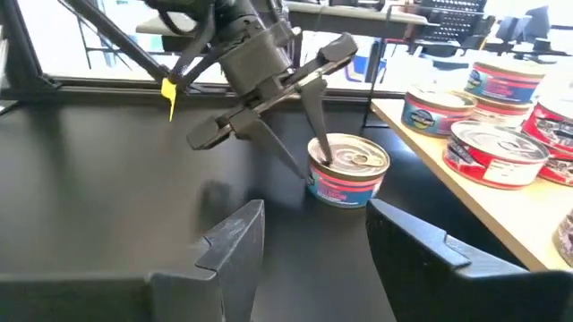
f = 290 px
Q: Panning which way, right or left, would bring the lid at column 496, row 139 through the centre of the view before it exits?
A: Right
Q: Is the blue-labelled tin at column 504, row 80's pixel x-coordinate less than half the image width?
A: No
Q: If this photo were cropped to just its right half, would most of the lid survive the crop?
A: Yes
